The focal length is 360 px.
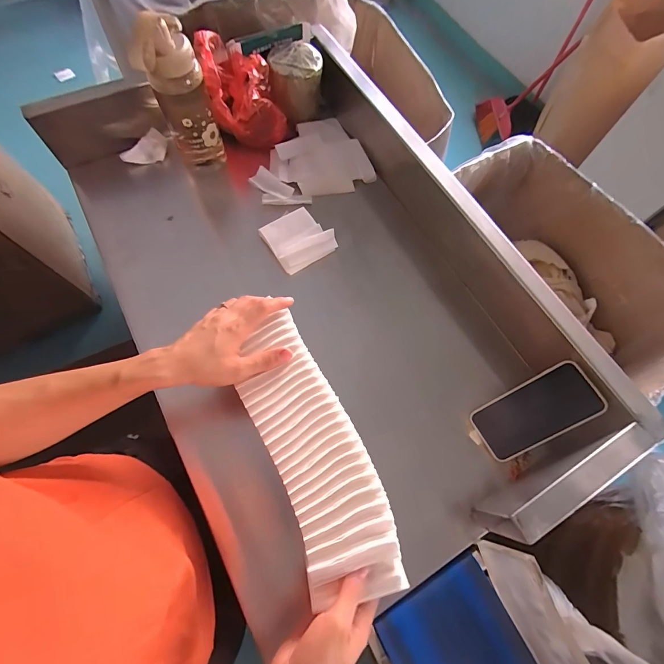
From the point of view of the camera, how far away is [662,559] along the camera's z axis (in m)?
0.614

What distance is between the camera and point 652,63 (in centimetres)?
120.6

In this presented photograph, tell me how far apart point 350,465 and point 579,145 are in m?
1.832

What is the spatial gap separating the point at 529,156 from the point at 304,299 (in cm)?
67.3

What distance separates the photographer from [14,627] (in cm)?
19.3

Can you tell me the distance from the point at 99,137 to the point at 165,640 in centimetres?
75.1

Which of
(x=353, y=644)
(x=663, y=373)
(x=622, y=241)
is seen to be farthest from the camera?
(x=622, y=241)

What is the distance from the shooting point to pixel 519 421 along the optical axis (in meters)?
0.482

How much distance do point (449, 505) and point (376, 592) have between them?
0.545 ft

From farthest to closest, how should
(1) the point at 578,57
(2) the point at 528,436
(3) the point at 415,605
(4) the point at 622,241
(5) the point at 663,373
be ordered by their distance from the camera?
(1) the point at 578,57 → (4) the point at 622,241 → (5) the point at 663,373 → (2) the point at 528,436 → (3) the point at 415,605

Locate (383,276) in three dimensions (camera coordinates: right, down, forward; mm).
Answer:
(89, -95, 611)

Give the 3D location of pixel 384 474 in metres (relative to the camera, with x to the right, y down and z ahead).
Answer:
(0.080, 0.218, 0.549)

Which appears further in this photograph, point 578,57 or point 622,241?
point 578,57

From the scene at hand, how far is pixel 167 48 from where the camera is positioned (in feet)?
1.606

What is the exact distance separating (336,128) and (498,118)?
1.664 metres

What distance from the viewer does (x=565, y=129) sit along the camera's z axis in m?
1.562

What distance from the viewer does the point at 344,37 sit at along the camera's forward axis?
839 mm

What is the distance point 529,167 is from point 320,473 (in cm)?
86.8

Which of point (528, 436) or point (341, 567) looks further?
point (528, 436)

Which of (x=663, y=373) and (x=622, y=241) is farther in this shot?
(x=622, y=241)

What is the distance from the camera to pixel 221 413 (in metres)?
0.565

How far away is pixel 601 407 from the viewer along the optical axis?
43.9 cm

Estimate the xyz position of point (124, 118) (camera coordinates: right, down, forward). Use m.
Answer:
(-0.376, -0.388, 0.649)
